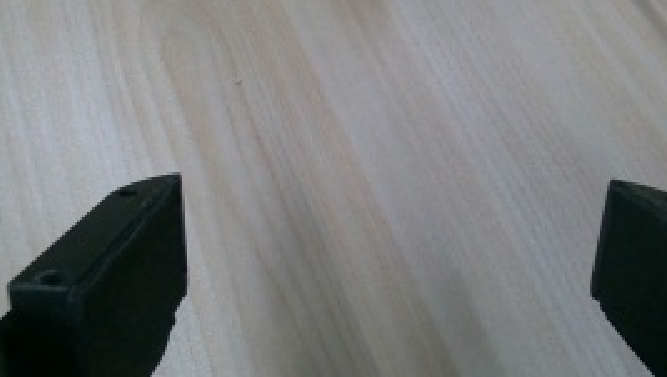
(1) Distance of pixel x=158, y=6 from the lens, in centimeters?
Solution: ~16.6 cm
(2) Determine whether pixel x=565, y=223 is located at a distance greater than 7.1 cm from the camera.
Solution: yes
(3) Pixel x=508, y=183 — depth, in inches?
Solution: ~5.9 in
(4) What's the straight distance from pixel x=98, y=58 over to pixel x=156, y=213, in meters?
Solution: ~0.100 m
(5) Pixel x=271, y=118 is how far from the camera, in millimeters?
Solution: ~156 mm
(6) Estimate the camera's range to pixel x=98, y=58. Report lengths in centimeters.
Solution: ~16.2 cm
